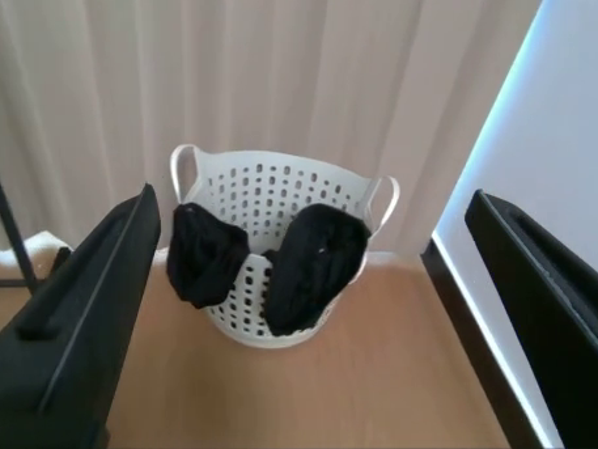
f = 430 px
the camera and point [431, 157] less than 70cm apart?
no

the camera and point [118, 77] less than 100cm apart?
yes

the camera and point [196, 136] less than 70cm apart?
no

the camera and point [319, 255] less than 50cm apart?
no

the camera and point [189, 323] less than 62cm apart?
no

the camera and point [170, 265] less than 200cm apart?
yes

